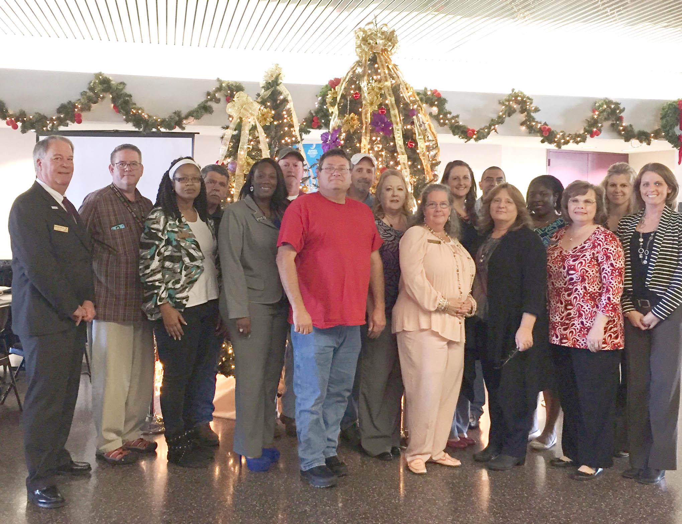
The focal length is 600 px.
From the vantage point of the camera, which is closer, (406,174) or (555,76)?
(406,174)

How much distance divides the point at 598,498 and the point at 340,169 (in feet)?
6.59

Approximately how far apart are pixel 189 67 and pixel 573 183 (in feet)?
17.2

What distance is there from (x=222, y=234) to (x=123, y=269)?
564 mm

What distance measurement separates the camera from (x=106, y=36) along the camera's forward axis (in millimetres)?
6508

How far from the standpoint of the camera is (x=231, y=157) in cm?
482

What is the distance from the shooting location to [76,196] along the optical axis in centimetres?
701

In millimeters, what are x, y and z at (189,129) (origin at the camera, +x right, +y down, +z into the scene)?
(-1914, -1681, 7613)

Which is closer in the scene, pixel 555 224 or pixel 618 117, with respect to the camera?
pixel 555 224

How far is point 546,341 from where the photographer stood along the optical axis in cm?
320

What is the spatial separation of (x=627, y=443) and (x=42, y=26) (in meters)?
6.40

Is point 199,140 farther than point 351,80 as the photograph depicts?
Yes

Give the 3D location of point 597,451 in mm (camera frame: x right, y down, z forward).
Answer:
(1318, 974, 3096)

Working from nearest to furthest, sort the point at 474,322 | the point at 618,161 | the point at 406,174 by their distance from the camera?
the point at 474,322 < the point at 406,174 < the point at 618,161

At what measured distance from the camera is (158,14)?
19.1ft

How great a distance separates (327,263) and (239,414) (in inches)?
36.7

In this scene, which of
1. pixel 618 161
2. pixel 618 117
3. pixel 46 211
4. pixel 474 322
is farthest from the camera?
pixel 618 161

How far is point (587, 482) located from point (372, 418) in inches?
45.3

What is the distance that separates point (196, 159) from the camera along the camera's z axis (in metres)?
8.83

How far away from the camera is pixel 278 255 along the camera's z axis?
9.61 ft

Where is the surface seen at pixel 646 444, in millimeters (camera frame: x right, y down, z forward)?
(1583, 944, 3115)

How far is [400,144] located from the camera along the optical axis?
14.2 feet

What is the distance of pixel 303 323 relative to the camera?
9.41 ft
